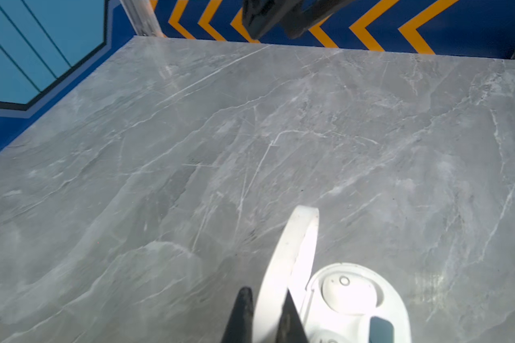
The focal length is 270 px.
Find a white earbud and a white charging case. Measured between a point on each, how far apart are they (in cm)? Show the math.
White earbud: at (350, 297), depth ≈ 10.1 cm
White charging case: at (291, 262), depth ≈ 8.5 cm
Difference across the image ≈ 3.0 cm
Depth difference = 10.1 - 8.5 = 1.6 cm
Total distance = √(difference across the image² + depth difference²) = √(3.0² + 1.6²) = 3.4 cm
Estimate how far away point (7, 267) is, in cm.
28.9
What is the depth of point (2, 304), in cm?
26.4
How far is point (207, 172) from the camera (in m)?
0.331
